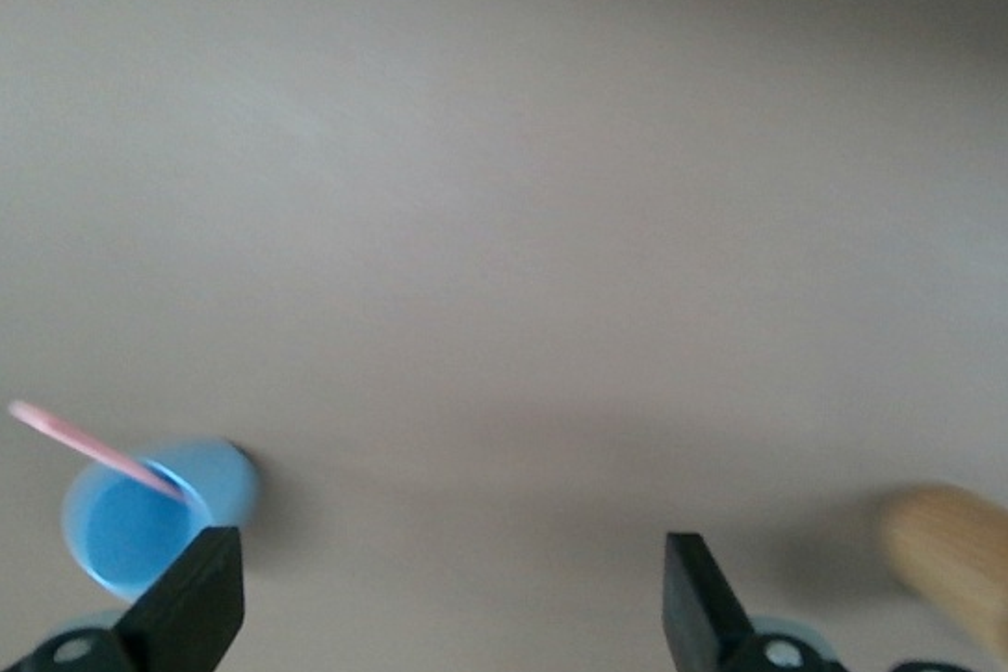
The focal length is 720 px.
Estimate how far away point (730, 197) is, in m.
0.50
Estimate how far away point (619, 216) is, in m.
0.50
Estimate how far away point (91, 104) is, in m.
0.50
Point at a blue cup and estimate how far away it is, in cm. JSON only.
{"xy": [125, 533], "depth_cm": 43.9}
